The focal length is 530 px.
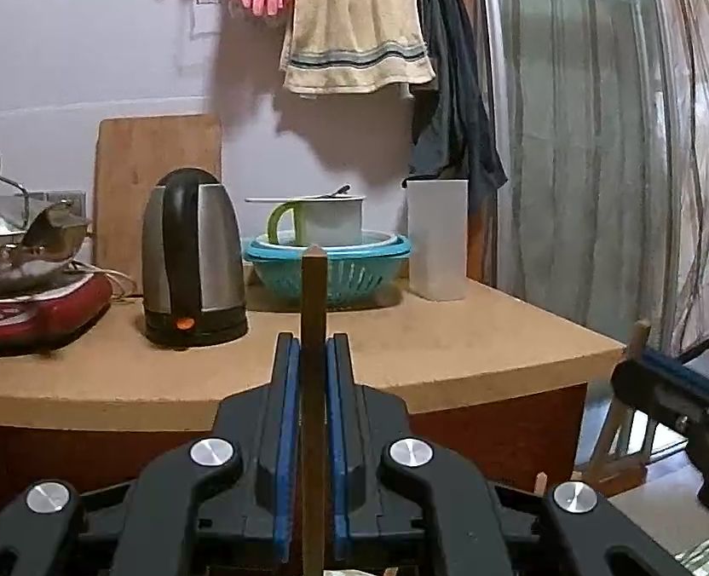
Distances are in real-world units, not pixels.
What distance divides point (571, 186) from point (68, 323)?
56.37 inches

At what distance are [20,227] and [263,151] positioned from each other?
1.827ft

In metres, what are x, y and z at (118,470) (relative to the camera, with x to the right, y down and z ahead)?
(-0.258, 0.214, 0.526)

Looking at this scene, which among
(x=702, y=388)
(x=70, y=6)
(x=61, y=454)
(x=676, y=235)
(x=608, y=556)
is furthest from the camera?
(x=676, y=235)

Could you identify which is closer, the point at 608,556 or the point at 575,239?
the point at 608,556

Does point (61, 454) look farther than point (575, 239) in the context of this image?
No

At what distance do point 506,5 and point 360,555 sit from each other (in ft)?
5.374

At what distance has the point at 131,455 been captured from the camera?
525 millimetres

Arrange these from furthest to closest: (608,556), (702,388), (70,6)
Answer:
(70,6), (702,388), (608,556)

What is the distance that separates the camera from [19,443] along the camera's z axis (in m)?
0.495

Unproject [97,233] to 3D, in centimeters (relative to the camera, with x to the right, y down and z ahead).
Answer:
(-50.8, -10.0, 95.1)

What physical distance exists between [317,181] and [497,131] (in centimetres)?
49.6

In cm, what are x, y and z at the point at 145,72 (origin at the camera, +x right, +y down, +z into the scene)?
(-42.9, -43.8, 95.3)

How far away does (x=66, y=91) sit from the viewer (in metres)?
0.918

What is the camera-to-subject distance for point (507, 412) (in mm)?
619

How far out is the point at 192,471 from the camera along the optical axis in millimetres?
74

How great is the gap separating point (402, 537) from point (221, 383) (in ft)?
1.686

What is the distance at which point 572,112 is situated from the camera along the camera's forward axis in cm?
148.3

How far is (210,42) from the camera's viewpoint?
972mm

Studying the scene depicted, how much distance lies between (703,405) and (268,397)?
15.4 centimetres

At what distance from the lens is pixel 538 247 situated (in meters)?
1.533

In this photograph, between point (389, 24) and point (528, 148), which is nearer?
point (389, 24)

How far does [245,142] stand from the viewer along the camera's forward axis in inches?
40.47
